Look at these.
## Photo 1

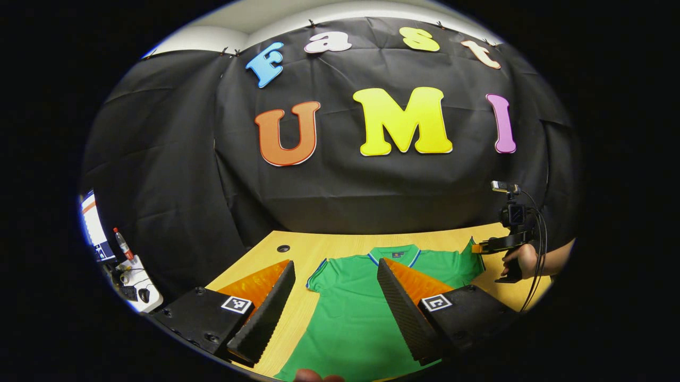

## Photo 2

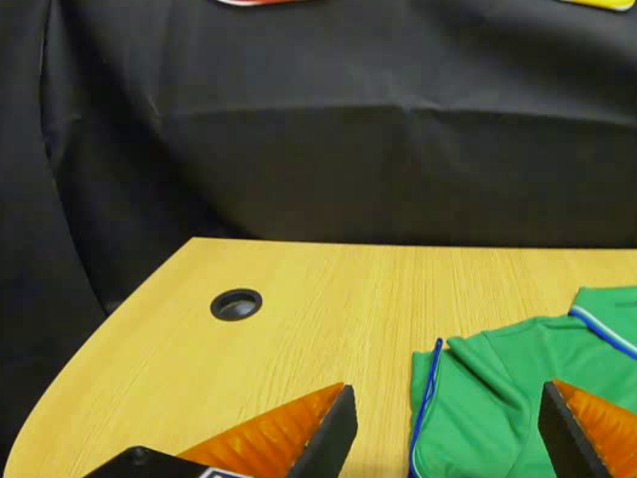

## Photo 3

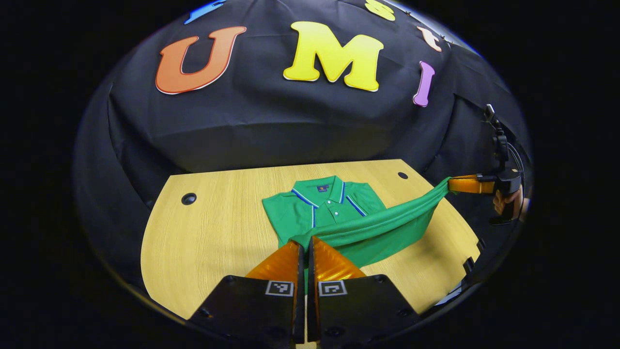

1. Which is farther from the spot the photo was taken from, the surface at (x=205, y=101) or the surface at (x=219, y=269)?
The surface at (x=205, y=101)
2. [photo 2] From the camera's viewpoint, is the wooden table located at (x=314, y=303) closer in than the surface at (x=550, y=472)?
No
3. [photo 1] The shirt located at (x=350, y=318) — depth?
272 millimetres
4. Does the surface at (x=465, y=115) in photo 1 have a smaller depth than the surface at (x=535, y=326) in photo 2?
No
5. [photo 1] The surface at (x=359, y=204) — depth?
642 millimetres
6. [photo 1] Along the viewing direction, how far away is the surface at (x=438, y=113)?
470 millimetres
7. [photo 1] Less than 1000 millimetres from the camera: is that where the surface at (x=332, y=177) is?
Yes
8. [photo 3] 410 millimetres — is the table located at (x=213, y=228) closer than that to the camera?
Yes
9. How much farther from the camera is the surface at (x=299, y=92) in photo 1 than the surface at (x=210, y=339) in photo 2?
258 millimetres
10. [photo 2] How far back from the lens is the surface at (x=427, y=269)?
404 millimetres
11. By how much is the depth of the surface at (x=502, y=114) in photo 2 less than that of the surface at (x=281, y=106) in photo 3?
60 millimetres
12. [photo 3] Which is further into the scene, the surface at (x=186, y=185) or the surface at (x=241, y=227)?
The surface at (x=186, y=185)
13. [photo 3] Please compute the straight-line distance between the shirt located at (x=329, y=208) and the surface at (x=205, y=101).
511 millimetres
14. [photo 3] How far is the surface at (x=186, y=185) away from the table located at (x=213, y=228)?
233 millimetres
